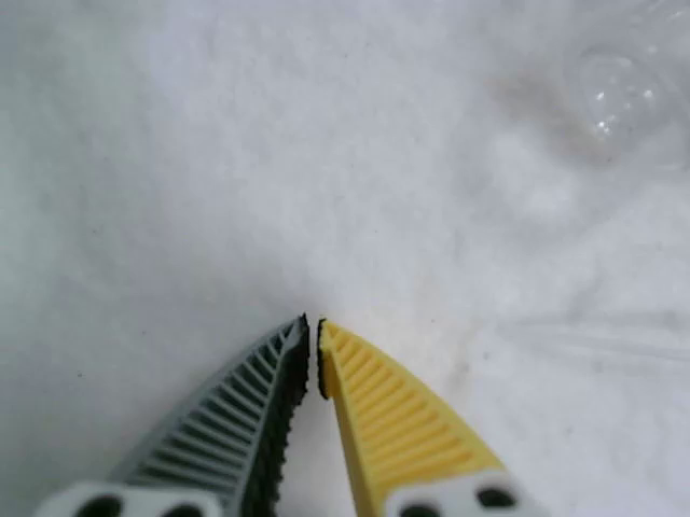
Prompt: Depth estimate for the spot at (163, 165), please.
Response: 14.1 cm.

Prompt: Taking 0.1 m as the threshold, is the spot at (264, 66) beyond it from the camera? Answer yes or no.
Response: Yes.

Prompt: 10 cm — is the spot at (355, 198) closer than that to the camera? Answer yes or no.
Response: No.

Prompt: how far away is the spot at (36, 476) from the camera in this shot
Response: Its depth is about 12.6 cm.

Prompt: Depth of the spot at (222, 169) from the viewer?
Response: Approximately 14.3 cm.

